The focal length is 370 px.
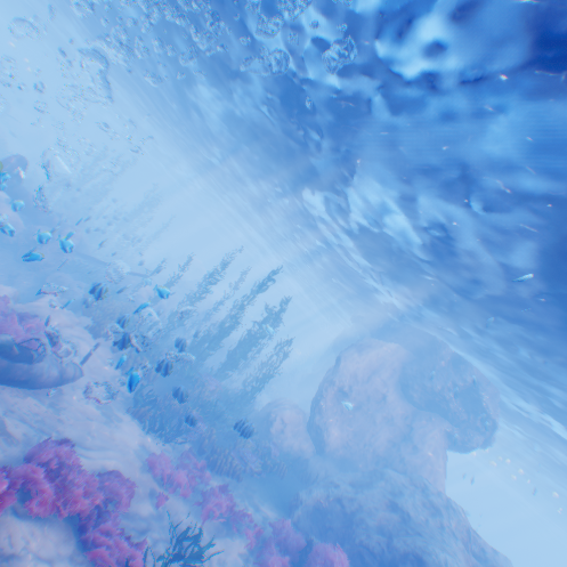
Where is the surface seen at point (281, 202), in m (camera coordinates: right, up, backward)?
(-0.07, 5.92, -26.32)

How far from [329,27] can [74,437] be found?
1338 cm

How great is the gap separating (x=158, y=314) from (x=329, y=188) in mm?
9926

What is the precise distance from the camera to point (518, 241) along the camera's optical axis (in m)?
10.4

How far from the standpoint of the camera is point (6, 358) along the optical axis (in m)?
10.0

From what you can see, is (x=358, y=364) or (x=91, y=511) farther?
(x=358, y=364)

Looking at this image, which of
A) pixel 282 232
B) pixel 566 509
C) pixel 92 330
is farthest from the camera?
pixel 566 509

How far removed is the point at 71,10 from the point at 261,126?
68.9 feet

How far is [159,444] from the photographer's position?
14.4 m

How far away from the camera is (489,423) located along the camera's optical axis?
21.9 m

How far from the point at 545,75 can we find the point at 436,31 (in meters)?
2.41

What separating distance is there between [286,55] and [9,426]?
12797 millimetres

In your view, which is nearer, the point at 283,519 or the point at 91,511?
the point at 91,511

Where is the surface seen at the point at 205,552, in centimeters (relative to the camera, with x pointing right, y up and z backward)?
(-197, -702, -1011)

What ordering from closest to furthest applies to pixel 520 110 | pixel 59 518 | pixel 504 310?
pixel 520 110
pixel 59 518
pixel 504 310

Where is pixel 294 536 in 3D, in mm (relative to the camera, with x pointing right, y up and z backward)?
(452, -8512, -12722)

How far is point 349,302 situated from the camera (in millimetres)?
36922

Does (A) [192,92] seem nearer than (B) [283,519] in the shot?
No

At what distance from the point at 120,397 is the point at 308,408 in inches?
957

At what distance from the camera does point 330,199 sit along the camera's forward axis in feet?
62.0

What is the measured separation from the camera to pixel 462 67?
7396 millimetres

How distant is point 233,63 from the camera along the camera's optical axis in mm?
15081

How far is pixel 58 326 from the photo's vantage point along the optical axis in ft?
51.5
